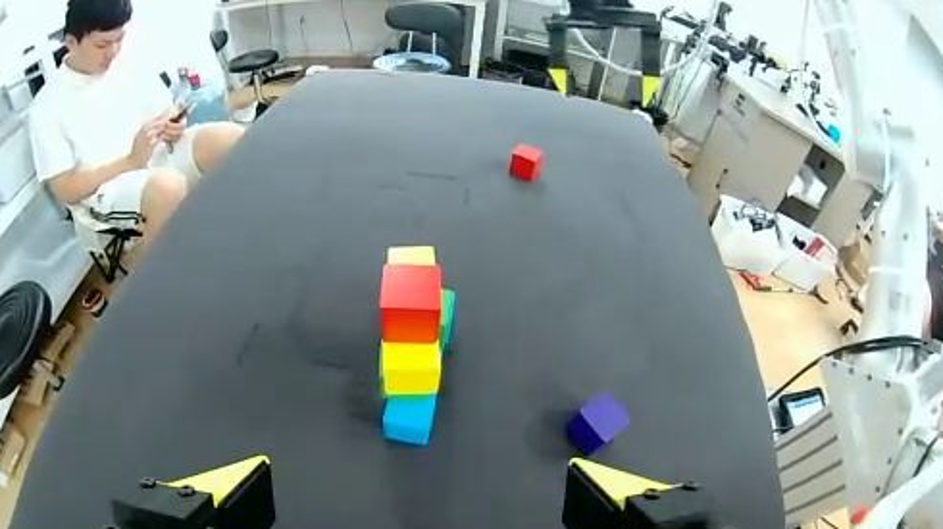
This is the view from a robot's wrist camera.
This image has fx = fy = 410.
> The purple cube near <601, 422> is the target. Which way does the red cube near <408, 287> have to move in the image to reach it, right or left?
right
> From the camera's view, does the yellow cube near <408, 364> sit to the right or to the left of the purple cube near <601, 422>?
left
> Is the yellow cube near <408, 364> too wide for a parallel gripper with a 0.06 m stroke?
no
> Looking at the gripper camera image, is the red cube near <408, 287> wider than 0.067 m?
no
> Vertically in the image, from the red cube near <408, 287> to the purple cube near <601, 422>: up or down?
down
